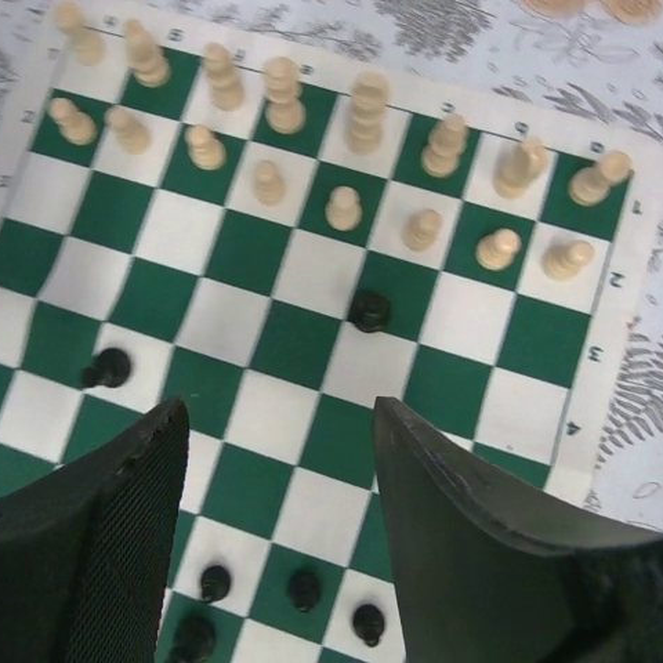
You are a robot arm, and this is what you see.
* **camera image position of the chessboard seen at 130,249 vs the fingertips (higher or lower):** Higher
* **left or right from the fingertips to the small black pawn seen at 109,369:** Left
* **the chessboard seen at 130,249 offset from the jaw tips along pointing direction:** 14.7 centimeters
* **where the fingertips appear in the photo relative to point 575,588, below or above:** Above
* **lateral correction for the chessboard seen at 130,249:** Left
